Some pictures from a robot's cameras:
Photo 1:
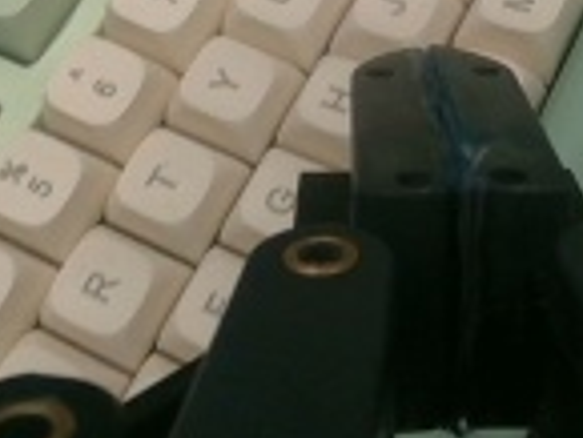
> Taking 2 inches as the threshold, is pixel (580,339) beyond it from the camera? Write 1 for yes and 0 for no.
1
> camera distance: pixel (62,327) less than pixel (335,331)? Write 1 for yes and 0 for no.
0
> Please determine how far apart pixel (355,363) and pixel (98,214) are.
Roughly 3.4 inches
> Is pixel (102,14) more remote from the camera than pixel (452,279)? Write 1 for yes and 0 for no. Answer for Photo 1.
1
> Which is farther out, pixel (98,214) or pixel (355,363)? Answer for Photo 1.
Pixel (98,214)
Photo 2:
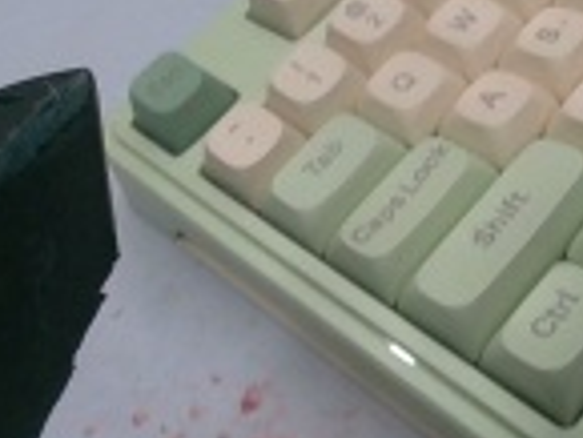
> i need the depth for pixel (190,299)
Roughly 8.1 inches
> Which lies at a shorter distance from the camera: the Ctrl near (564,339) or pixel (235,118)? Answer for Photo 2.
The Ctrl near (564,339)
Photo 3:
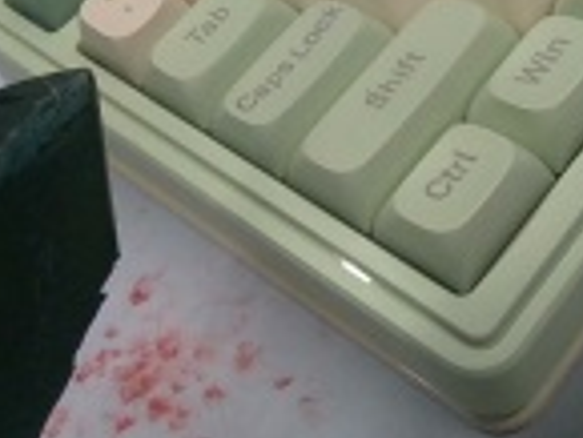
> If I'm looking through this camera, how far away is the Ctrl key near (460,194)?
Roughly 4.8 inches
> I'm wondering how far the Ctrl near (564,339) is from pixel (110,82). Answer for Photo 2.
Roughly 7.2 inches
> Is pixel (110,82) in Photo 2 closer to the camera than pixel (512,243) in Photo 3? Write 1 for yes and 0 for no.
0
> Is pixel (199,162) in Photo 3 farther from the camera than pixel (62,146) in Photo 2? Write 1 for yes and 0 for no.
1
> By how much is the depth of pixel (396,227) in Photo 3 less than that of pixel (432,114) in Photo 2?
1.7 inches
